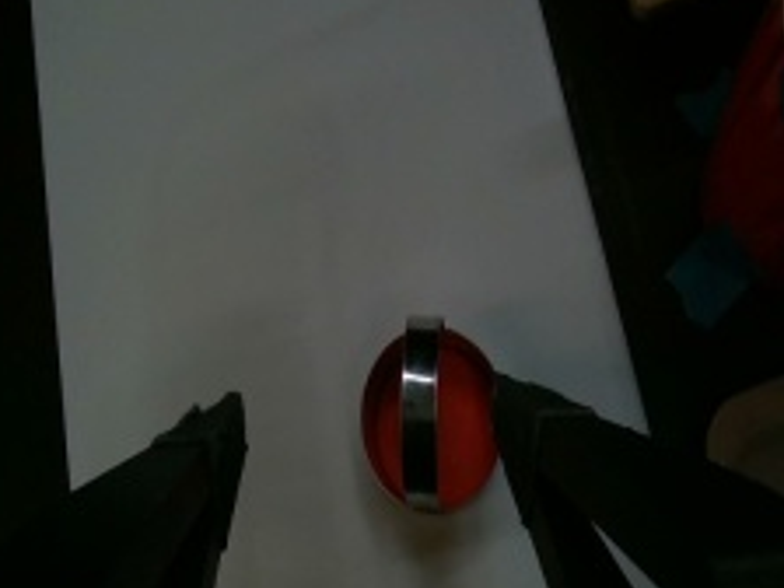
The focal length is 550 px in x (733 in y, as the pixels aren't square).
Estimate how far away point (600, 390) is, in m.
0.227
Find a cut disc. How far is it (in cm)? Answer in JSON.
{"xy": [470, 425], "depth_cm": 22.2}
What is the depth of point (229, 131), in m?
0.285
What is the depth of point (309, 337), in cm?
26.0
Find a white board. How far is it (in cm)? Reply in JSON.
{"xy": [278, 180], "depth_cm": 27.5}
